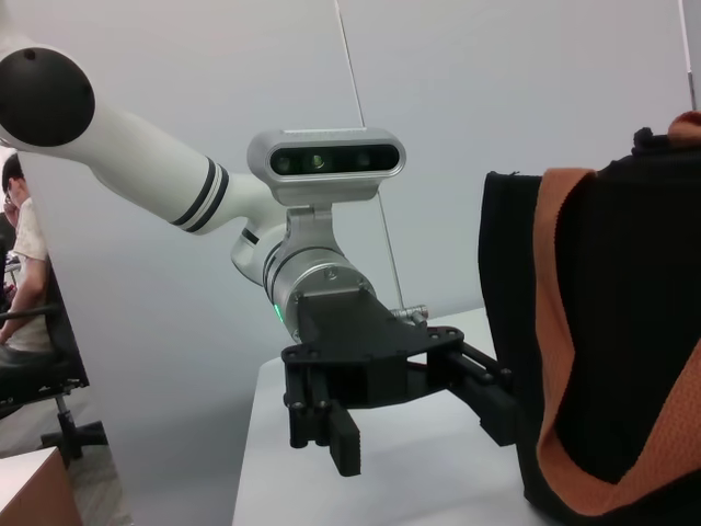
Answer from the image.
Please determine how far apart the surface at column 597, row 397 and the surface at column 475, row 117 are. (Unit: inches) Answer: About 21.0 inches
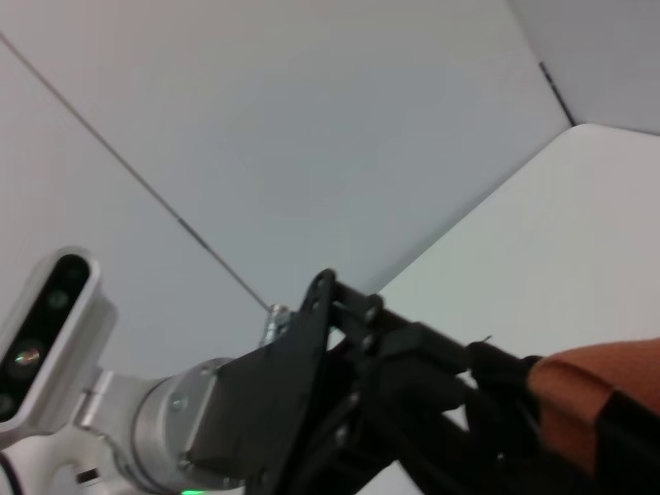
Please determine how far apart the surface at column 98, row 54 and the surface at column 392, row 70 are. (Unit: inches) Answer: About 11.1 inches
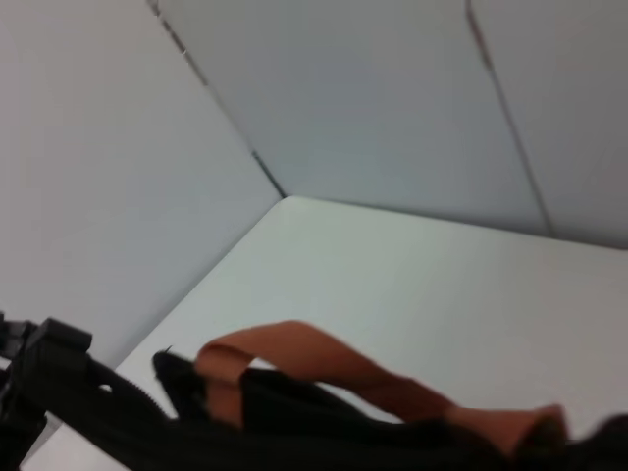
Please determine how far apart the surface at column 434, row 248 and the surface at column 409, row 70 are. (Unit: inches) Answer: About 7.0 inches
